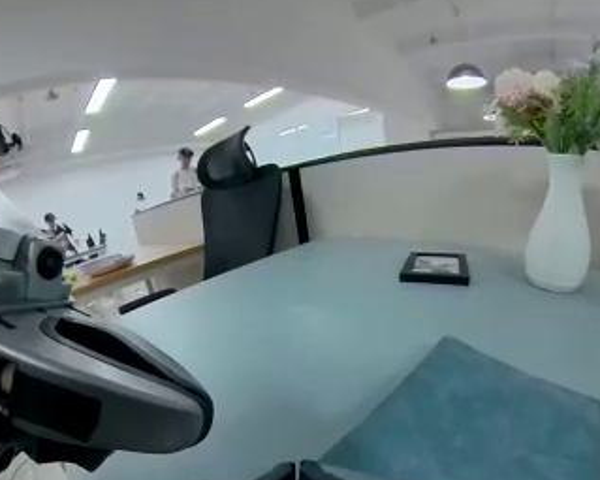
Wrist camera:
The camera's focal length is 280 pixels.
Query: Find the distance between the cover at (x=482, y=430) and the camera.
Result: Around 137 millimeters.
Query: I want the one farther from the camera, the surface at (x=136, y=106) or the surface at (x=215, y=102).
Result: The surface at (x=215, y=102).
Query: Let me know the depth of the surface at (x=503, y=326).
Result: Around 277 millimeters.
